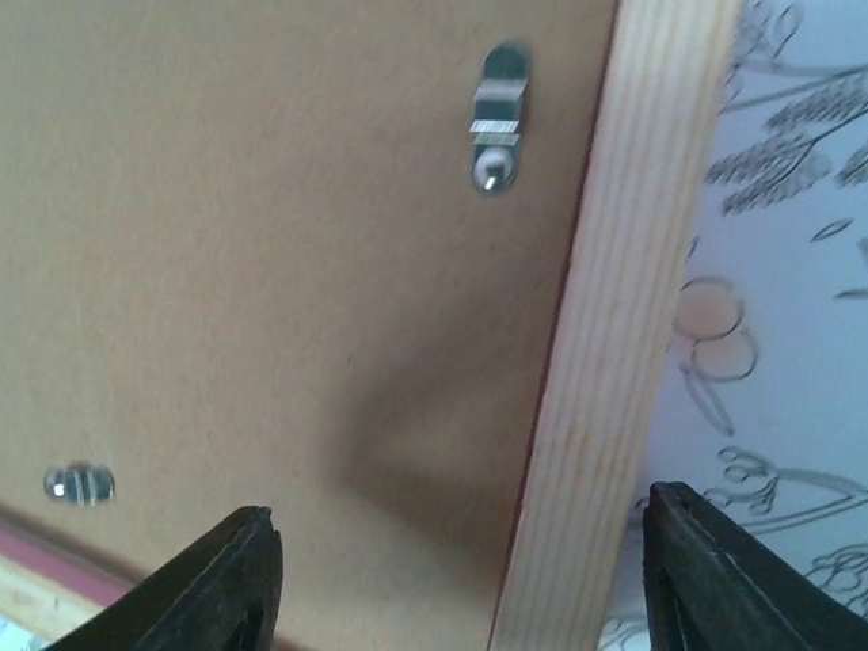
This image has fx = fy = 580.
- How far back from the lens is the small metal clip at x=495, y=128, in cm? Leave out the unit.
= 9.6
